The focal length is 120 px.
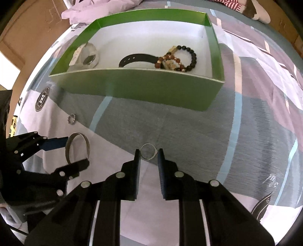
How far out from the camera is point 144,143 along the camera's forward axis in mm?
155

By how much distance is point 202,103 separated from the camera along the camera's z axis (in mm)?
135

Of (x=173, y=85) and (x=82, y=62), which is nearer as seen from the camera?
(x=173, y=85)

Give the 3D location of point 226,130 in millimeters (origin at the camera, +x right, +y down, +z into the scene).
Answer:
(110, 11, 141)

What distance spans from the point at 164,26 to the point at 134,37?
0.258ft

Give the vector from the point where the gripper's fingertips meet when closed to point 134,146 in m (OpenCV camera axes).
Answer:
(-0.021, -0.005, 0.027)

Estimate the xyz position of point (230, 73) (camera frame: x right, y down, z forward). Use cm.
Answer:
(15.0, -9.3, 16.5)

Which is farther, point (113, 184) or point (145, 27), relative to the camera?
point (145, 27)

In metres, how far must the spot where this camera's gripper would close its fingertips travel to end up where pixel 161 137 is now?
0.034

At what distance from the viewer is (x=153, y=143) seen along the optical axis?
6.04 inches

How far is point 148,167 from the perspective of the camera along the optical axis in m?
0.145

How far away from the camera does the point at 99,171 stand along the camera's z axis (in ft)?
0.500

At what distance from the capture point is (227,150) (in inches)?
5.24

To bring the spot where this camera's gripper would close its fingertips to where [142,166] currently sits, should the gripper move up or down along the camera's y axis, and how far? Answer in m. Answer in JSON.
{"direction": "down", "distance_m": 0.020}

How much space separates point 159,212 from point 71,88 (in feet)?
0.838

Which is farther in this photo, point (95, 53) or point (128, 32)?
point (128, 32)

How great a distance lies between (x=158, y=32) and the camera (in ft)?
0.720

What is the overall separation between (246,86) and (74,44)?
1.185 feet

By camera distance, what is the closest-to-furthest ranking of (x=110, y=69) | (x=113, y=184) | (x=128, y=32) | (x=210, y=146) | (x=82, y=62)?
(x=113, y=184) → (x=110, y=69) → (x=210, y=146) → (x=82, y=62) → (x=128, y=32)

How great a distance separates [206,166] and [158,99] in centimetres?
11.1

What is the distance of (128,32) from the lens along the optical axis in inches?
9.14

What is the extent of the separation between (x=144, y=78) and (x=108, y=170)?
132 millimetres

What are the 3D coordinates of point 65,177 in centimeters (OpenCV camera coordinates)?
(-9.7, 6.3, 9.9)

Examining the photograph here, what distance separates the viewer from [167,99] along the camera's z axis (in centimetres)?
15.2

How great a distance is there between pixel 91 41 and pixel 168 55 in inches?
8.65

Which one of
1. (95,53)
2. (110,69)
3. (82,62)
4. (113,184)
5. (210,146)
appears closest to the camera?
(113,184)

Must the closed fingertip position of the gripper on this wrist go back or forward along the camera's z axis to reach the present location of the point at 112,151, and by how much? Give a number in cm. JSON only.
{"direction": "forward", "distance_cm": 3.0}
